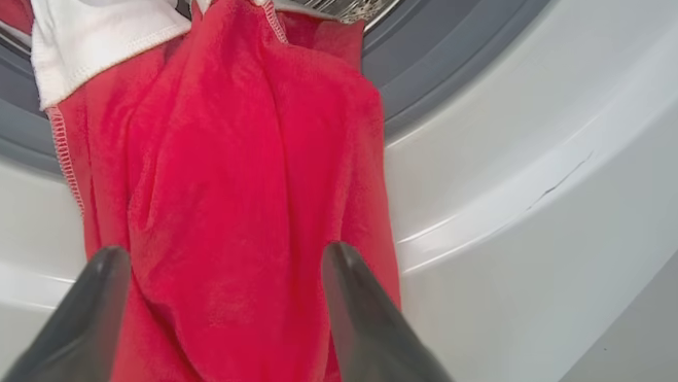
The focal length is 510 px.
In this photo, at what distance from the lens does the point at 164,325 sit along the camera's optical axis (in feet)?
0.707

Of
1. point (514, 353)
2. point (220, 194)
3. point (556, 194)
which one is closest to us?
point (220, 194)

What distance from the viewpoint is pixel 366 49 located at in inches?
9.60

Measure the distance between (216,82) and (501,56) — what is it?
12.6cm

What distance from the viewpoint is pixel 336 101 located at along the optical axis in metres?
0.209

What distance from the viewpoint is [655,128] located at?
26.1 centimetres

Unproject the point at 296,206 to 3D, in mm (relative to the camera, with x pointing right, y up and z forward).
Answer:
(-18, -7, 215)

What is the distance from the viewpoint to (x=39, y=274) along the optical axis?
255 millimetres

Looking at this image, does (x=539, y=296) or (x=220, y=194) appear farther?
(x=539, y=296)

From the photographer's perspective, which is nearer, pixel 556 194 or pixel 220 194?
pixel 220 194

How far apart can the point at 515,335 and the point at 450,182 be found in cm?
14.5

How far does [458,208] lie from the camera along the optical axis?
282mm

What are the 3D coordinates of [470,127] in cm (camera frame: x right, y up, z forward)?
(6.1, 3.1, 25.7)

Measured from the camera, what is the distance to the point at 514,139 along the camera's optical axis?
265mm

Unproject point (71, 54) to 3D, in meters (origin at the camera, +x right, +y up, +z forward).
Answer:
(-0.116, 0.061, 0.200)

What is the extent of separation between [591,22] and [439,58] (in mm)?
65

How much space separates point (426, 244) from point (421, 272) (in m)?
0.019

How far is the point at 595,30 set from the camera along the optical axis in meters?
0.237

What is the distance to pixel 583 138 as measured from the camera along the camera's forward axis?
262 mm

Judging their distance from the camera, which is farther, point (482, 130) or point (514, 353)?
point (514, 353)

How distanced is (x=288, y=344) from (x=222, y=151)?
9.3cm

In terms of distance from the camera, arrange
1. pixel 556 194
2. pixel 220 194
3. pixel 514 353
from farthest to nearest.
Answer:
pixel 514 353, pixel 556 194, pixel 220 194

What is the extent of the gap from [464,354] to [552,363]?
77mm
